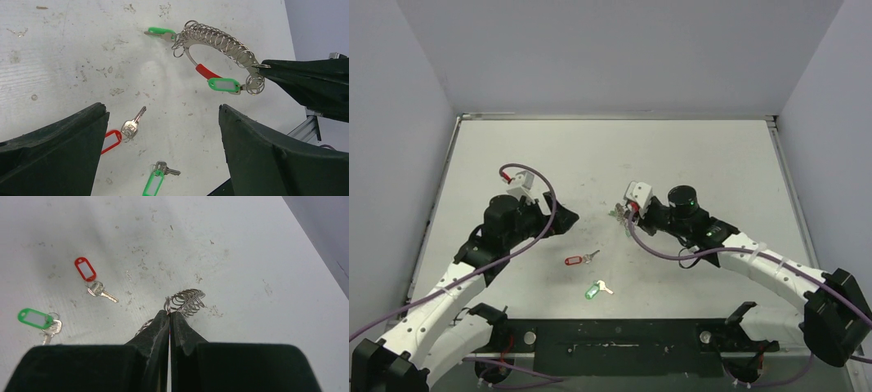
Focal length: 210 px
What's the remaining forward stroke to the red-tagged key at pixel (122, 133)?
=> 0.051 m
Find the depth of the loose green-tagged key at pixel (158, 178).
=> 0.322 m
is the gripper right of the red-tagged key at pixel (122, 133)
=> Yes
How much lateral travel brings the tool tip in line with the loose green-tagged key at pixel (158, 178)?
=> 0.011 m to the left
